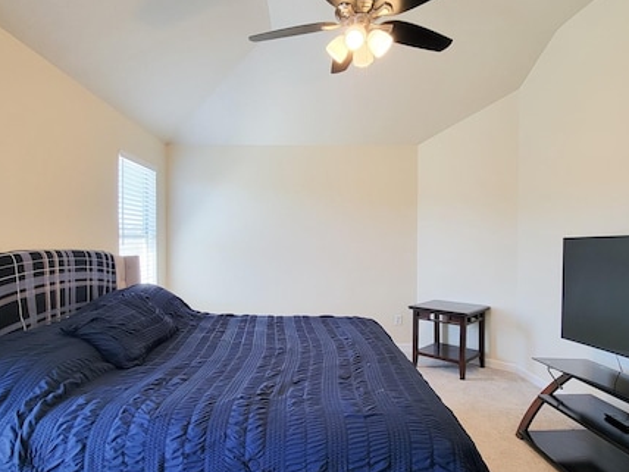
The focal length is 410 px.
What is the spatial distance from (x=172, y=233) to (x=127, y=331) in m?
2.72

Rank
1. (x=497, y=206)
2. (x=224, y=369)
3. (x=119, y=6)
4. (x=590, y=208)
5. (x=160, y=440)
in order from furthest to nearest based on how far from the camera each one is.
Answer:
(x=497, y=206), (x=590, y=208), (x=119, y=6), (x=224, y=369), (x=160, y=440)

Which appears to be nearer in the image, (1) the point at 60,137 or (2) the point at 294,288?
(1) the point at 60,137

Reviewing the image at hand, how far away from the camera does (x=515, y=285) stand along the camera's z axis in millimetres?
3835

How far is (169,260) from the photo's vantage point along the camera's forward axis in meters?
4.65

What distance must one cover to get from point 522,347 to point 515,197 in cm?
141

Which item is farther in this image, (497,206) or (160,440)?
(497,206)

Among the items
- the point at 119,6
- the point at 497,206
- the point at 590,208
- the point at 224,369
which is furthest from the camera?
the point at 497,206

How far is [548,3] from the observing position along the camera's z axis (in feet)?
9.74

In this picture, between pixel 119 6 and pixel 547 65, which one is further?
pixel 547 65

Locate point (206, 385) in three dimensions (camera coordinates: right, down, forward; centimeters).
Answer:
(-45, 63, 168)

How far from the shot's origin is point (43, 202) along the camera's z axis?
2435 mm

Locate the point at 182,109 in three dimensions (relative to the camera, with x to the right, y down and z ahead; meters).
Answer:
(-1.25, -1.20, 3.93)

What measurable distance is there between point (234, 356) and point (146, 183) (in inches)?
105

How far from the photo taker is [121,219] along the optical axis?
11.6ft

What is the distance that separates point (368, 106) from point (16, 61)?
290 cm

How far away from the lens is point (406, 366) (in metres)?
1.94

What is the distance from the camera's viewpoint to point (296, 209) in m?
4.68

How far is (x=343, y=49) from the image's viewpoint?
7.48 ft

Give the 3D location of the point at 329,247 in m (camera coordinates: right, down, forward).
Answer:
(0.18, 0.15, 4.69)

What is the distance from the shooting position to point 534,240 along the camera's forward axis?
3.59 m

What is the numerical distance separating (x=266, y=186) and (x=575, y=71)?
3.04 m

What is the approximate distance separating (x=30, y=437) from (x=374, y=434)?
114 centimetres
